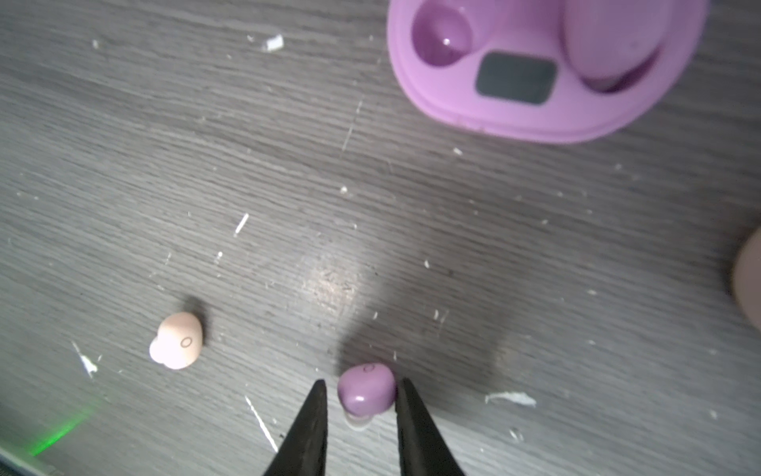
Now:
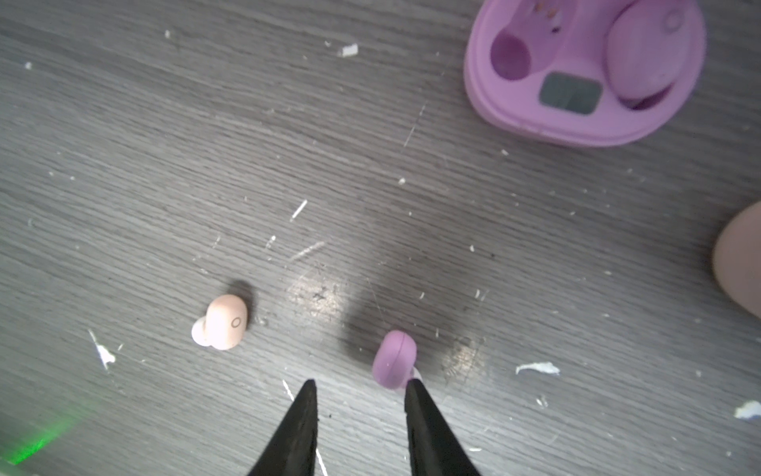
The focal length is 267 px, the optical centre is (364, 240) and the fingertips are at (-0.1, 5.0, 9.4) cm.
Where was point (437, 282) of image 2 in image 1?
[391, 301]
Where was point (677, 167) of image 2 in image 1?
[683, 160]
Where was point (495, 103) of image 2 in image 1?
[424, 98]
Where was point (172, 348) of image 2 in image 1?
[142, 360]
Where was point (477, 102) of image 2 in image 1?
[407, 96]
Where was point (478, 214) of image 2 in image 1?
[431, 225]
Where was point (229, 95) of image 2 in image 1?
[160, 105]
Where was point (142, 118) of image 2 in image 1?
[86, 135]
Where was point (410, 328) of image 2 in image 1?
[366, 349]
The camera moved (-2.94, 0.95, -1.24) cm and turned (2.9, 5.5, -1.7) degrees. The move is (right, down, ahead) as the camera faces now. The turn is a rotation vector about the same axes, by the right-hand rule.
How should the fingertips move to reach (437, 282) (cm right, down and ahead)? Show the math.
Match in image 1: (391, 301)
Lens distortion: small
Corrected for the turn = (391, 301) rotated by (-2.9, -5.5, 1.7) degrees = (363, 315)
Disparity in x = 363 − 437 = -74 px
Pixels from centre = 363 − 364 = -1 px
Depth = (focal length × move right − pixels from centre × move ahead) / disparity = (267 × (-2.94) − (-1) × (-1.24)) / (-74) = (-784.98 − 1.24) / (-74) = -786.22 / (-74) = 10.6 cm
Right of the camera = (x − centre x) × depth / focal length = (437 − 364) × 10.6 / 267 = 2.9 cm
Down from the camera = (y − centre y) × depth / focal length = (282 − 240) × 10.6 / 267 = 1.7 cm
From the fingertips = (right, down, depth) − fingertips = (2.9, 1.7, 10.6) − (-0.1, 5.0, 9.4) = (3.0, -3.3, 1.2) cm
Would the fingertips close on that exact spot? no
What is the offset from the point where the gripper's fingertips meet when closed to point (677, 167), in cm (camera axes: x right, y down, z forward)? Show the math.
Match in image 1: (683, 160)
Lens distortion: small
Corrected for the turn = (683, 160) rotated by (-2.9, -5.5, 1.7) degrees = (626, 190)
Disparity in x = 626 − 677 = -51 px
Pixels from centre = 626 − 364 = 262 px
Depth = (focal length × move right − pixels from centre × move ahead) / disparity = (267 × (-2.94) − 262 × (-1.24)) / (-51) = (-784.98 − (-324.88)) / (-51) = -460.1 / (-51) = 9.0 cm
Right of the camera ≈ 10.6 cm
Down from the camera ≈ -2.3 cm
From the fingertips = (right, down, depth) − fingertips = (10.6, -2.3, 9.0) − (-0.1, 5.0, 9.4) = (10.7, -7.3, -0.4) cm
Would the fingertips close on that exact spot? no
